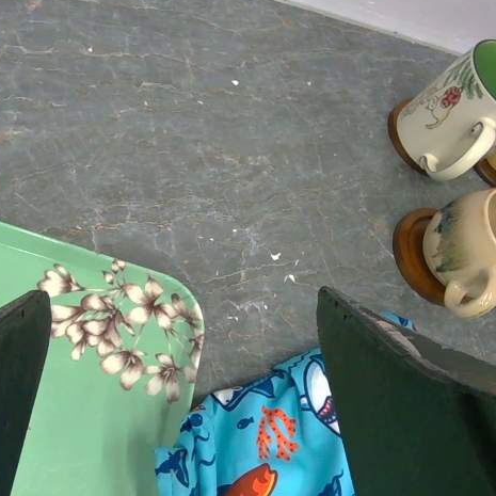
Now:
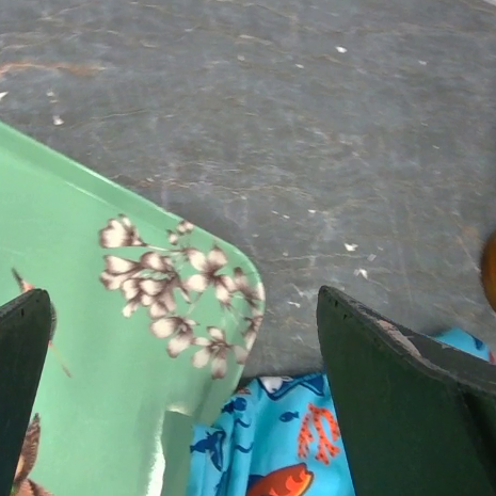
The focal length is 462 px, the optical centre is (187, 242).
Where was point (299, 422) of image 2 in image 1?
[255, 427]
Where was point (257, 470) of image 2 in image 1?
[224, 481]
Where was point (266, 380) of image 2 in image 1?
[219, 393]
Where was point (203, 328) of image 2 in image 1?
[151, 356]
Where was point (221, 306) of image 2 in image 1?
[165, 333]
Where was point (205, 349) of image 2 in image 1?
[157, 376]
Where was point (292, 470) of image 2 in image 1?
[257, 473]
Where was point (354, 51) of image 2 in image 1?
[247, 82]
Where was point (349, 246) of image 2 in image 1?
[274, 256]
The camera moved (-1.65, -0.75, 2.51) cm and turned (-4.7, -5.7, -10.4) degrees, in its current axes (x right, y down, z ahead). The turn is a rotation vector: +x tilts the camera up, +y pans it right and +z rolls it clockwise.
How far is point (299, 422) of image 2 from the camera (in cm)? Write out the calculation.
Match in image 1: (255, 427)
Lens distortion: small
With the camera's turn undone = (255, 427) rotated by (4.7, 5.7, 10.4) degrees = (269, 400)
Parallax in x = 269 − 299 = -30 px
Pixels from centre = 269 − 187 = 82 px
Depth = (focal length × move right − pixels from centre × move ahead) / parallax = (462 × (-1.65) − 82 × 2.51) / (-30) = (-762.3 − 205.82) / (-30) = -968.12 / (-30) = 32.3 cm
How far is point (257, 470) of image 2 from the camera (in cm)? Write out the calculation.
Match in image 1: (224, 481)
Lens distortion: small
With the camera's turn undone = (224, 481) rotated by (4.7, 5.7, 10.4) degrees = (229, 443)
Parallax in x = 229 − 257 = -28 px
Pixels from centre = 229 − 187 = 42 px
Depth = (focal length × move right − pixels from centre × move ahead) / parallax = (462 × (-1.65) − 42 × 2.51) / (-28) = (-762.3 − 105.42) / (-28) = -867.72 / (-28) = 31.0 cm
